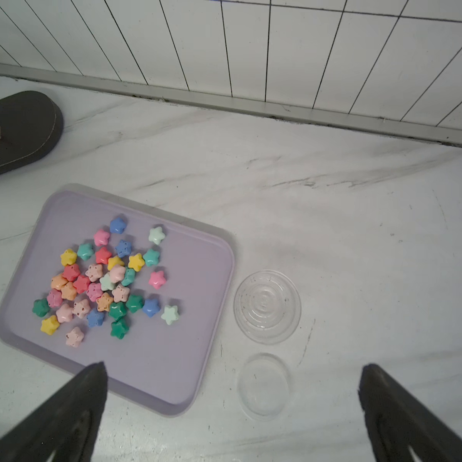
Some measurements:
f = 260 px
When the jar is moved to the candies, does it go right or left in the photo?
left
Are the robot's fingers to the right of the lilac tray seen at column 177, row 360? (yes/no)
yes
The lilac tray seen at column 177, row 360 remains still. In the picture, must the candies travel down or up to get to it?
down
